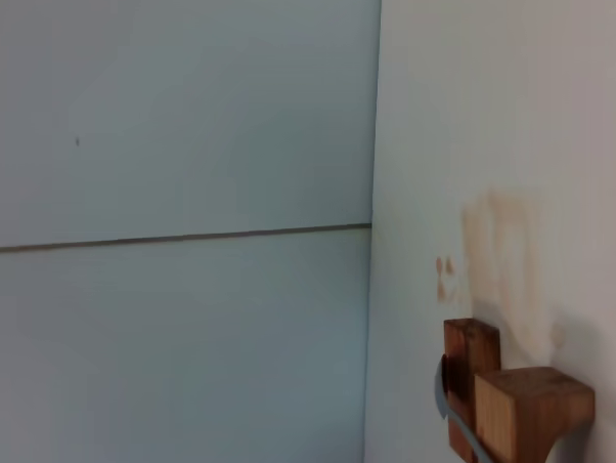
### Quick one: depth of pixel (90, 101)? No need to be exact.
Around 17 inches.

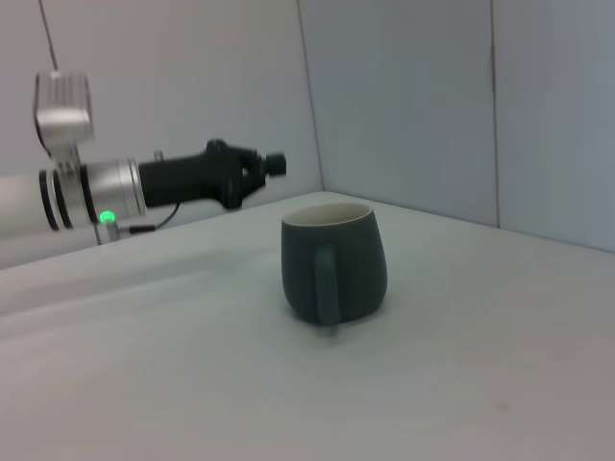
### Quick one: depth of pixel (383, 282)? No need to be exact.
Around 20 inches.

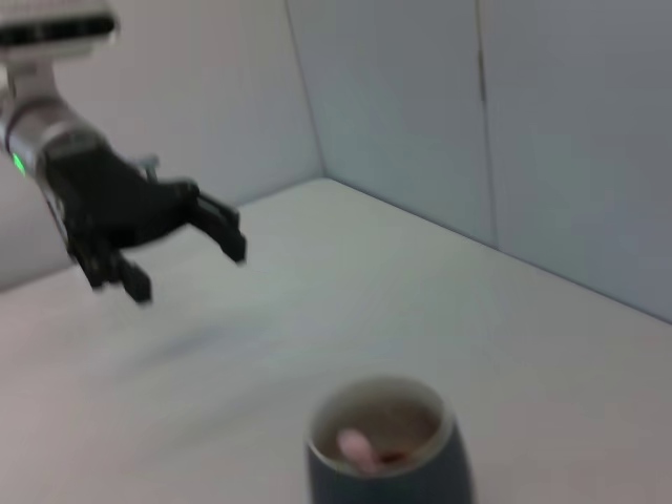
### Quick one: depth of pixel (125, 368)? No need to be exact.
Around 23 inches.

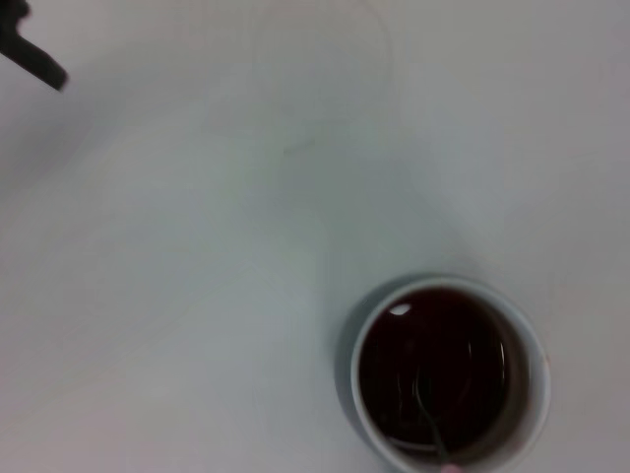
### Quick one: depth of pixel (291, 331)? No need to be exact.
Around 13 inches.

